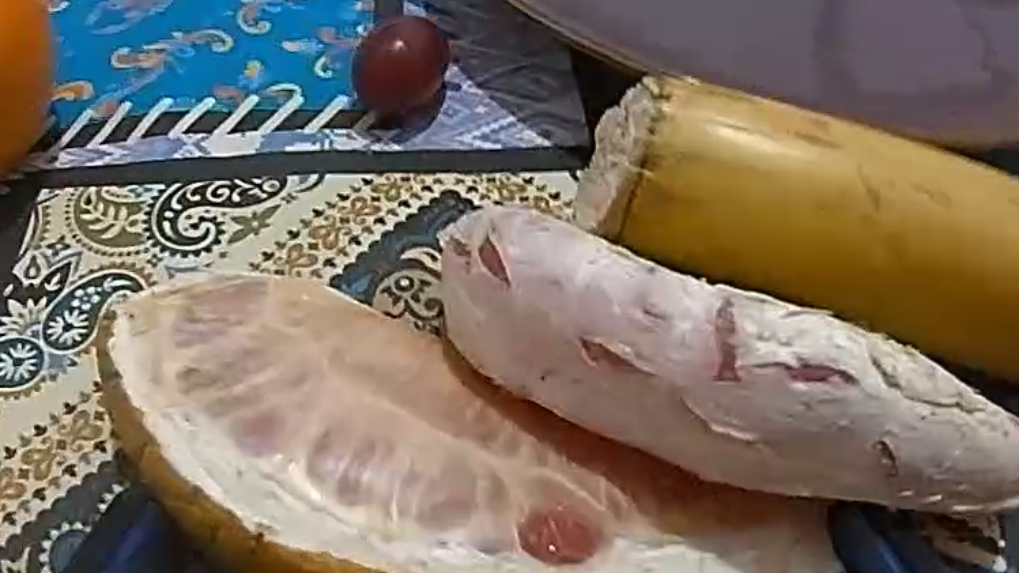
Find the cut pomelo wedge in the camera frame (x right, y down, z forward) and report its coordinates in millimetres. Answer: (-23, 21, 101)
